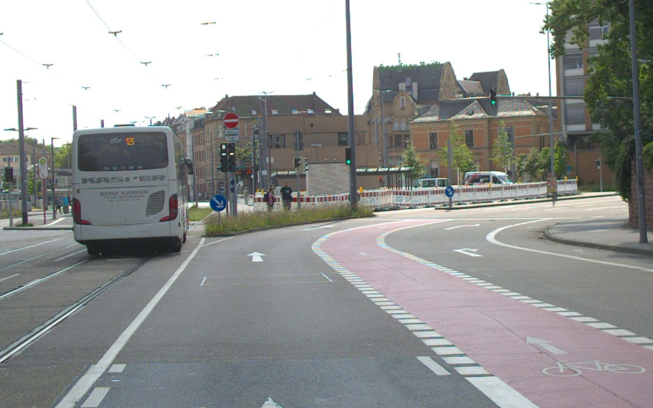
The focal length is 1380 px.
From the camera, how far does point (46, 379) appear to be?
451 inches

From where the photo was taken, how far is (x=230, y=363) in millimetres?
12277

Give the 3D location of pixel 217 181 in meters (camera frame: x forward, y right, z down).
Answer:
(47.25, -3.72, -0.76)

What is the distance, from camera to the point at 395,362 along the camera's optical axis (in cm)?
1193

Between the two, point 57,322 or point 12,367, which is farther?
point 57,322

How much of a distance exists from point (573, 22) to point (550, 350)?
47.3 meters

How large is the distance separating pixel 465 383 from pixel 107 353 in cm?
405

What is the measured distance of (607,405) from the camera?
30.3 feet

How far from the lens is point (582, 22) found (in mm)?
58694

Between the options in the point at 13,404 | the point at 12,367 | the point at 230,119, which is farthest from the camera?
the point at 230,119

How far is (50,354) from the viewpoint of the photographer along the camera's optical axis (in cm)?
1335

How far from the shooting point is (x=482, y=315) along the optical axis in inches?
626

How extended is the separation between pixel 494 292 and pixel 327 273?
255 inches

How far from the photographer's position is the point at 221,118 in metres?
51.4

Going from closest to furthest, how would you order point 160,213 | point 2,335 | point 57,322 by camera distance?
point 2,335 < point 57,322 < point 160,213

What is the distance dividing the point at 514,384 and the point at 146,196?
77.6 feet

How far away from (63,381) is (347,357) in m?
2.60

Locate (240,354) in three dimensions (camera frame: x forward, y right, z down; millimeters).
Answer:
(12855, -800, 1390)

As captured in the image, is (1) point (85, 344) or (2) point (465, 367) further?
(1) point (85, 344)

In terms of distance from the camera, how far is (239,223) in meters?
47.3

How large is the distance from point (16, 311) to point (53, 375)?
7.32 metres

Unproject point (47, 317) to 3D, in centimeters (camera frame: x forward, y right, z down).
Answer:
(1723, -348, 141)

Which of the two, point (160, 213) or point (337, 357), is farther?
point (160, 213)
